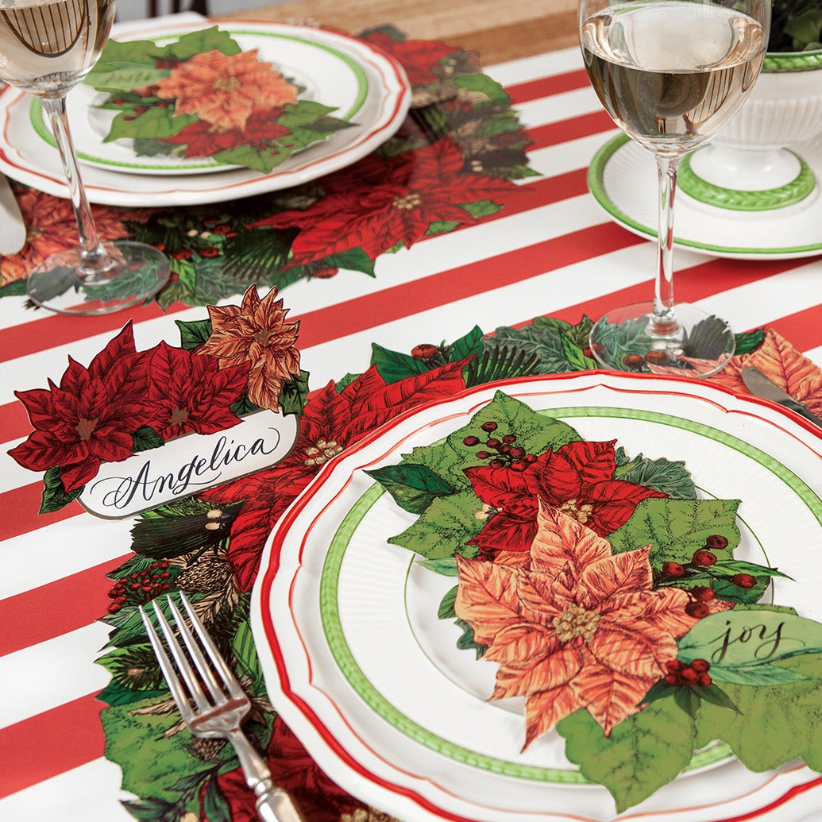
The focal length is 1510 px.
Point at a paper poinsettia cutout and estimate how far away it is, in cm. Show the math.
Pixel: (162, 392)
Endpoints: (12, 456), (295, 335)
Size in pixels = √((295 - 12)² + (456 - 335)²) = 308 px
Physical size ≈ 12.7 cm
Depth = focal length × physical size / size in pixels = 1510 × 12.7 / 308 = 62.3 cm
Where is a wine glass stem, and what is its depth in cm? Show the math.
Pixel: (77, 193)
Endpoints: (52, 98), (98, 277)
Size in pixels = √((98 - 52)² + (277 - 98)²) = 185 px
Physical size ≈ 9.2 cm
Depth = focal length × physical size / size in pixels = 1510 × 9.2 / 185 = 75.1 cm
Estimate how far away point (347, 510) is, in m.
0.567
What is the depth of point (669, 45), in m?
0.620
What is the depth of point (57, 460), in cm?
62.0
